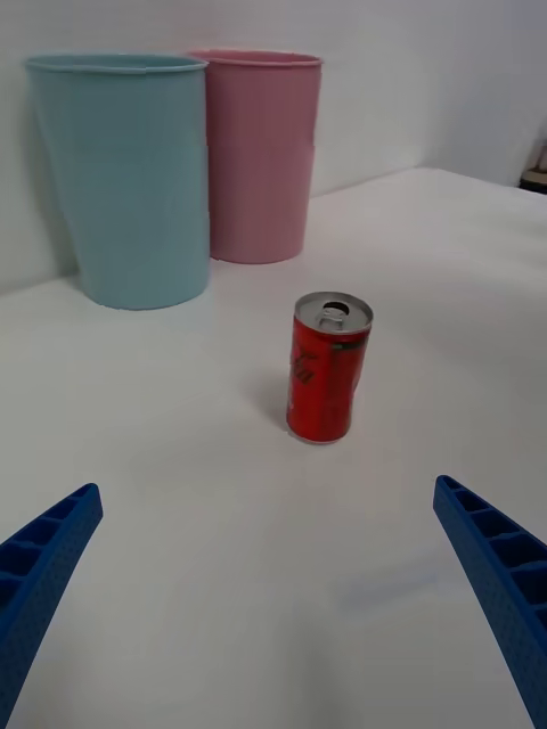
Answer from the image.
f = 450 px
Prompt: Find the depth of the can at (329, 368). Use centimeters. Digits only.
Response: 29.2

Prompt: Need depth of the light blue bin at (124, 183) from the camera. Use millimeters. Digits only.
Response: 403

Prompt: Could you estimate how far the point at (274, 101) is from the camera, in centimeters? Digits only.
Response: 46.7

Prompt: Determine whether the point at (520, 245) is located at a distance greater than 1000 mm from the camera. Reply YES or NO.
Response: NO

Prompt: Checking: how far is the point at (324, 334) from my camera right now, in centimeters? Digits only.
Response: 27.9

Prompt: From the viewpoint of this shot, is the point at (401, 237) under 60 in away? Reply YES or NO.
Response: YES

